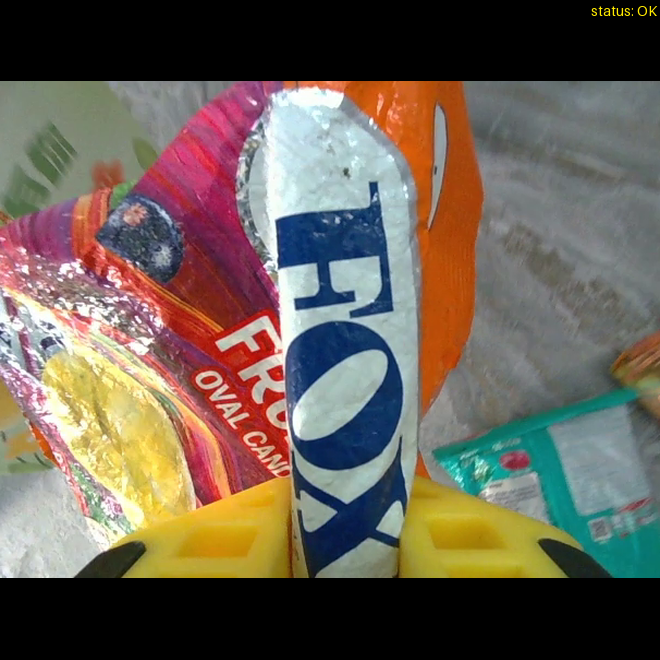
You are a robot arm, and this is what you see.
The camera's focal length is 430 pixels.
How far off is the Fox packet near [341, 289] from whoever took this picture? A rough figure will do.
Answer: 2 in
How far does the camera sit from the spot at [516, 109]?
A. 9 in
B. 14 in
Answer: B
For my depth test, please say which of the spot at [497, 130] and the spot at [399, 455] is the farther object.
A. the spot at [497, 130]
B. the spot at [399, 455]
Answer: A
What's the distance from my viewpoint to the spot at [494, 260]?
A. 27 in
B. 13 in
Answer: B
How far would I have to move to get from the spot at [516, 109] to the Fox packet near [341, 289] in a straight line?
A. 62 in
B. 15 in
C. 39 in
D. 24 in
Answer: B
